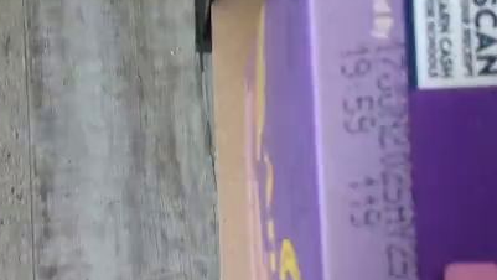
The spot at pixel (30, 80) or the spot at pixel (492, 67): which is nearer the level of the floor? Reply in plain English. It's the spot at pixel (30, 80).
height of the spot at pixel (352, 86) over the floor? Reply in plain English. Its height is 10.8 inches.
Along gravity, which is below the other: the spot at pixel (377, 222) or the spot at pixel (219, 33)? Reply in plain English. It's the spot at pixel (219, 33).
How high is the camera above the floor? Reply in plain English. The camera is at 14.6 inches.
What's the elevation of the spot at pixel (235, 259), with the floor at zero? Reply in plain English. It's 2.8 inches up.
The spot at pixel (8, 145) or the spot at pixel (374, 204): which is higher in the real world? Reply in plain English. The spot at pixel (374, 204) is higher.
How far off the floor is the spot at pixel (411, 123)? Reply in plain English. It's 10.8 inches up.
